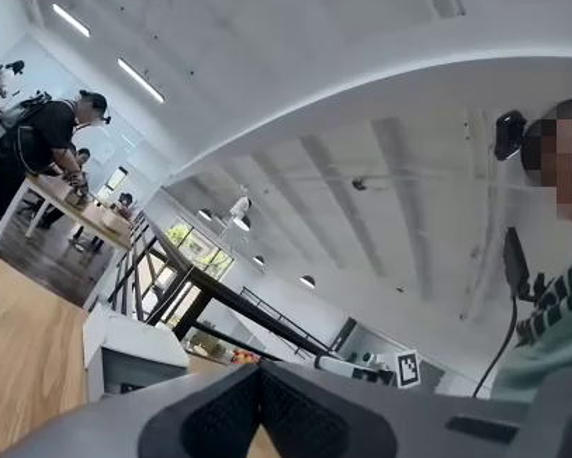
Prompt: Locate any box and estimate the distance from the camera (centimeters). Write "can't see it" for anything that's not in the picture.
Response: (131, 357), 32 centimetres

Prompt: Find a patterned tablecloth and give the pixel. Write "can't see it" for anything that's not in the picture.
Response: can't see it

